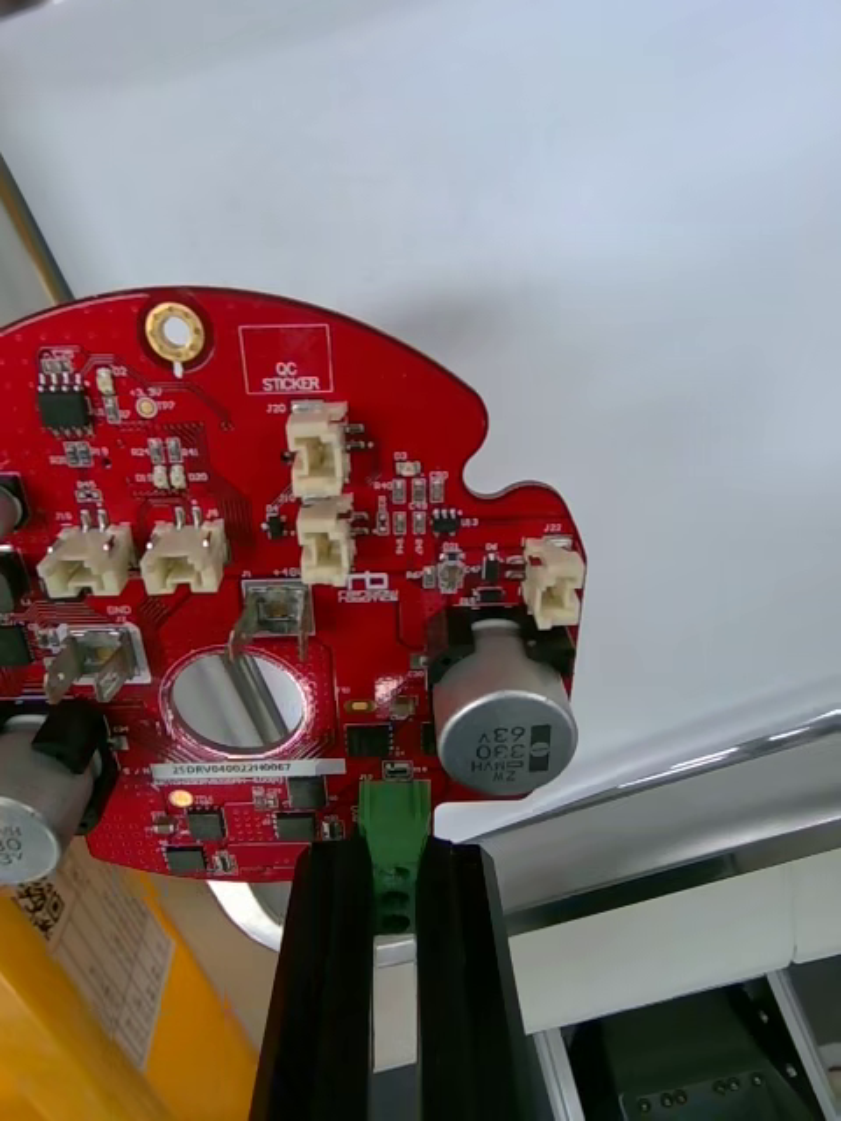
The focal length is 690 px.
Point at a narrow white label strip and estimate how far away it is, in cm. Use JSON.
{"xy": [249, 768], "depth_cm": 11.3}
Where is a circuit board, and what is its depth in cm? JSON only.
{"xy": [158, 484], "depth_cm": 9.1}
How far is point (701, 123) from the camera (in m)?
0.134
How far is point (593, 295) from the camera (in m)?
0.146
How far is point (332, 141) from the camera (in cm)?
13.1
